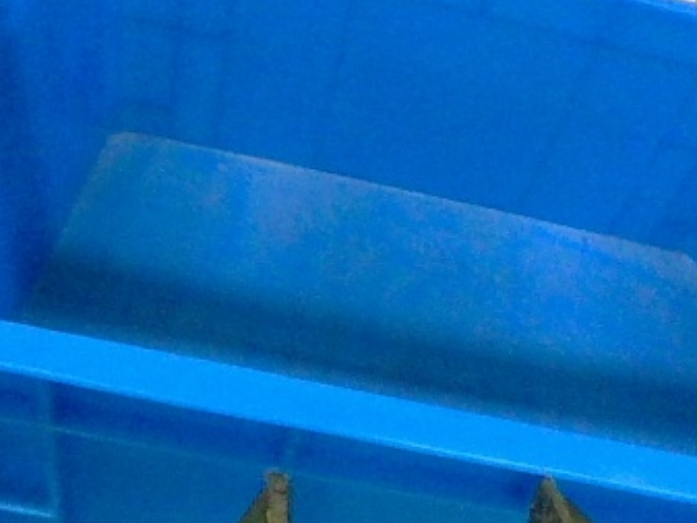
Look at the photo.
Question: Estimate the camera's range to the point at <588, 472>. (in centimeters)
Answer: 20.3 cm.

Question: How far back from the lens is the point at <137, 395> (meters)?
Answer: 0.192 m.

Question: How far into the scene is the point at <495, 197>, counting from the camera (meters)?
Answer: 0.539 m.

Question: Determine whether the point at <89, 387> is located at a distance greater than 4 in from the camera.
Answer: Yes.

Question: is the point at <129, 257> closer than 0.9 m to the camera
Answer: Yes.

